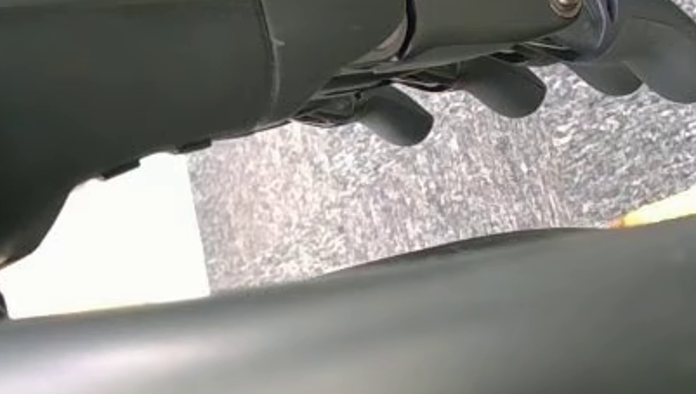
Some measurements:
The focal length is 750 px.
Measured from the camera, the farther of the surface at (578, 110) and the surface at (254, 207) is the surface at (254, 207).
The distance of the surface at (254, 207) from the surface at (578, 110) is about 83 cm.
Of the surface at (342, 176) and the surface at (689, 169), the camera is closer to the surface at (689, 169).
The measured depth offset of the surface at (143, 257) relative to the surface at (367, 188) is 36 cm.
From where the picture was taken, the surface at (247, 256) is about 155 cm away.
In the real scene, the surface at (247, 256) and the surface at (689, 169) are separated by 101 cm, point to point.
